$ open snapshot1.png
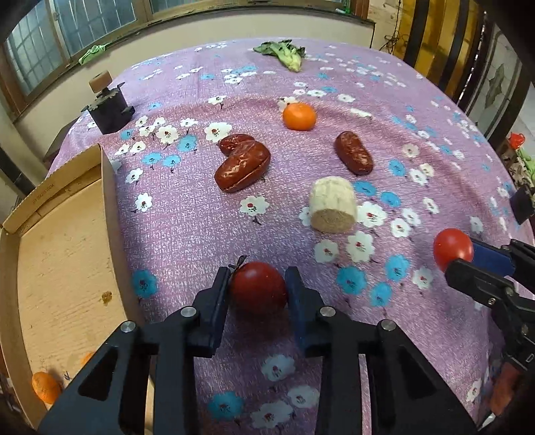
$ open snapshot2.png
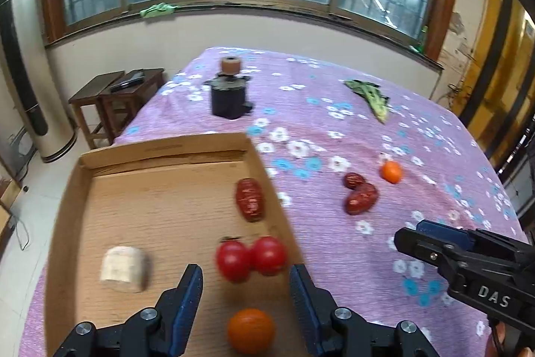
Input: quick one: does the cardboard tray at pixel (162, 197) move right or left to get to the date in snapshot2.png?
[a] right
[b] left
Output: [a] right
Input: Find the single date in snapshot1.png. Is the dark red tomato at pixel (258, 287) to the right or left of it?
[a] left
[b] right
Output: [a] left
